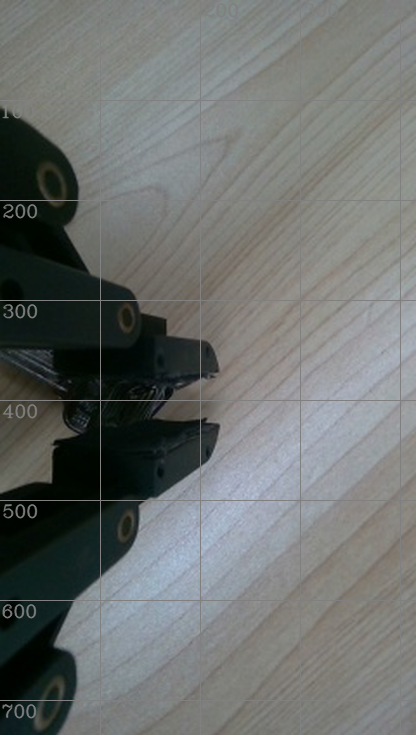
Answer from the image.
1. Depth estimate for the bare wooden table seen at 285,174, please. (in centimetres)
Depth: 12.5cm.
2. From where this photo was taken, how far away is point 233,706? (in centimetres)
It's 11.2cm away.
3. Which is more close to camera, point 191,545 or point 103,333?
Point 103,333.
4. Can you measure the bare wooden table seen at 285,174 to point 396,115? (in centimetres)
4.4cm or so.
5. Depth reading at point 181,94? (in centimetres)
12.7cm or so.
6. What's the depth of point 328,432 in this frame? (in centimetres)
About 11.9cm from the camera.
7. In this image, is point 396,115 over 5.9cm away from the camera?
yes
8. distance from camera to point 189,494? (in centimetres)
It's about 11.7cm away.
